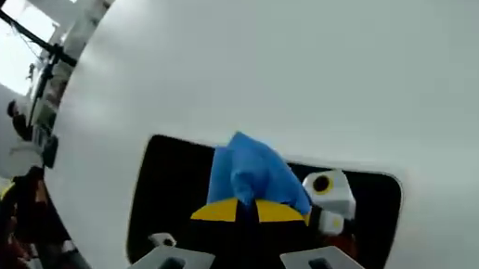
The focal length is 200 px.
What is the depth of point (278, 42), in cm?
17.7
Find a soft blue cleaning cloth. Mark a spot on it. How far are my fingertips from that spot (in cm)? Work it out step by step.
Where the fingertips would meet: at (253, 191), depth: about 12.8 cm
Soft blue cleaning cloth: at (248, 172), depth: about 11.5 cm
Forward = object depth - fingertip depth = 11.5 - 12.8 = -1.3 cm
Right of the fingertips: about -0.4 cm
Down from the fingertips: about -1.8 cm
Distance = sqrt(forward^2 + right^2 + down^2) = sqrt((-1.3)^2 + (-0.4)^2 + (-1.8)^2) = 2.3 cm
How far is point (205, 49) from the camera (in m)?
0.214
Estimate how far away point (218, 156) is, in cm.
13.2
